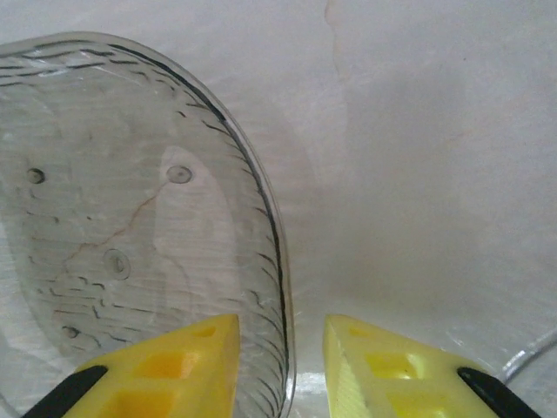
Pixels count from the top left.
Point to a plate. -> (x=130, y=218)
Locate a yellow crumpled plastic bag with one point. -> I can't spot any yellow crumpled plastic bag.
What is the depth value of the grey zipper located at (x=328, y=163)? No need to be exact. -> I don't see a grey zipper.
